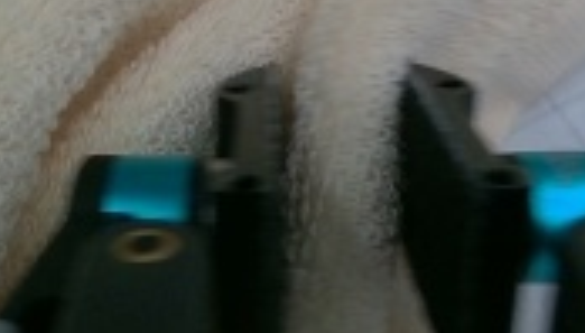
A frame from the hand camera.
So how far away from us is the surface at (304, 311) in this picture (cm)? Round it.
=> 9 cm
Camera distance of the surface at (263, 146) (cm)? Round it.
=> 8 cm
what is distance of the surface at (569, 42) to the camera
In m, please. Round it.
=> 0.11 m
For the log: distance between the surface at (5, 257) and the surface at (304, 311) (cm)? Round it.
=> 4 cm
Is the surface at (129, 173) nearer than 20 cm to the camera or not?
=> yep
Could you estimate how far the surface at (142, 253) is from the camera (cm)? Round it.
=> 7 cm
